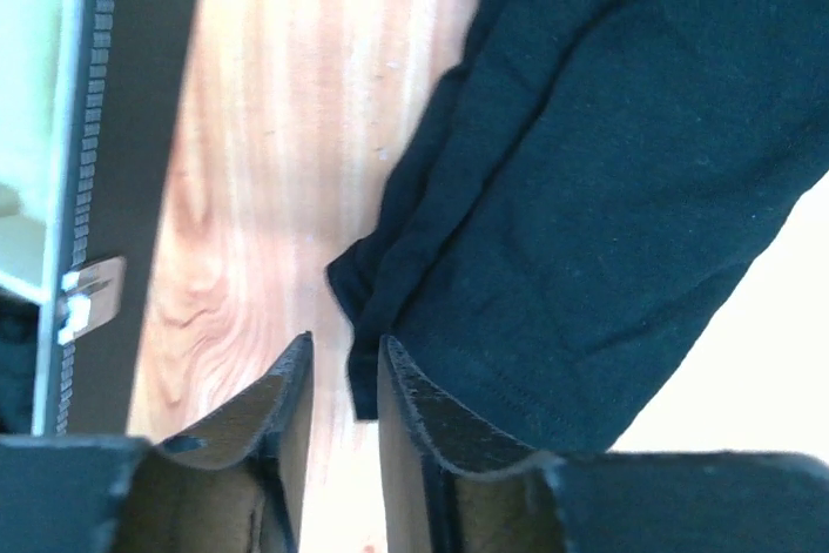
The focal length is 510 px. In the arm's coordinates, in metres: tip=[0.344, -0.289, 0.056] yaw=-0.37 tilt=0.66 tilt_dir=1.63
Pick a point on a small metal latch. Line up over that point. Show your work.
Small metal latch: pixel (91, 284)
Spot straight below the gripper: (365, 321)
Gap right in the picture ~ -0.090 m
Gap up in the picture ~ 0.009 m
Picture right, in the arm's axes = (cos(yaw), sin(yaw)) = (cos(-0.37), sin(-0.37)) = (0.932, -0.362)
Picture up, in the arm's axes = (-sin(yaw), cos(yaw)) = (0.362, 0.932)
Move = gap right * picture right + gap up * picture up = -0.090 * (0.932, -0.362) + 0.009 * (0.362, 0.932) = (-0.081, 0.041) m
Goal = tip + move = (0.344, -0.289) + (-0.081, 0.041) = (0.263, -0.248) m
Length of the move = sqrt((-0.081)**2 + 0.041**2) = 0.091 m
Lined up to begin with (within 0.02 m)? 0.091 >= 0.02, so no
